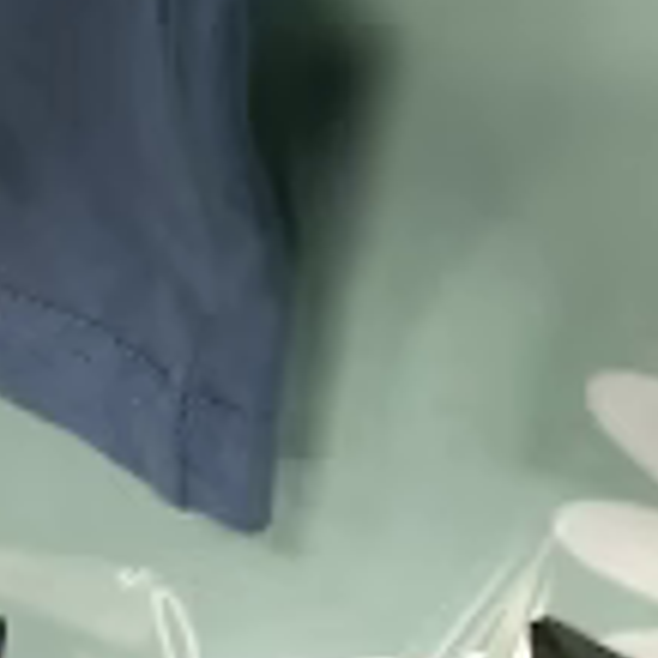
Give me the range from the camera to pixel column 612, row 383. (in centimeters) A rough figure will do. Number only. 17
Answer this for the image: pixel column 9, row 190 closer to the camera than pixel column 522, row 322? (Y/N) N
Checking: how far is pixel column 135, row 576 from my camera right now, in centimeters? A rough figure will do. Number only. 24
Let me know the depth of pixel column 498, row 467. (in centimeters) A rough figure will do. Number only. 19
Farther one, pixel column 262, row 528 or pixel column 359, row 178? pixel column 262, row 528
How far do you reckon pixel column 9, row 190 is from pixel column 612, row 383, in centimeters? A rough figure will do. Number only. 9
